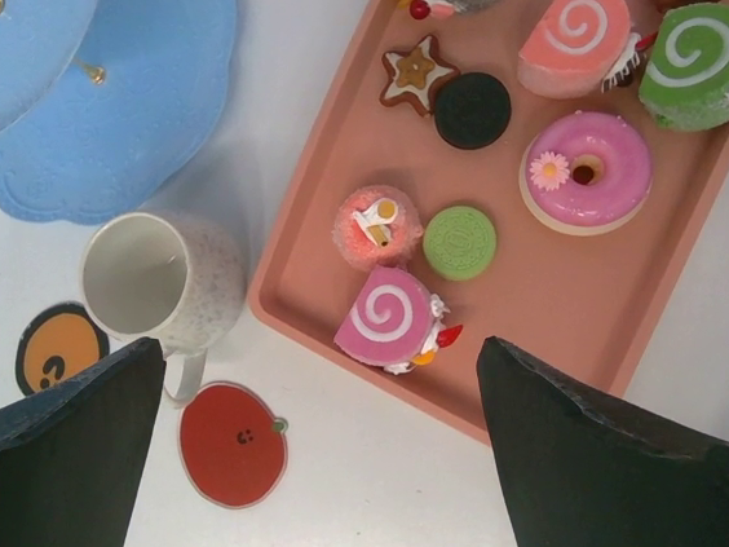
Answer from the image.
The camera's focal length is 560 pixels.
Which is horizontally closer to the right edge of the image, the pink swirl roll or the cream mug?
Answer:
the pink swirl roll
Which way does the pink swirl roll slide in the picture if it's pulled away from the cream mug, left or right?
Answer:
right
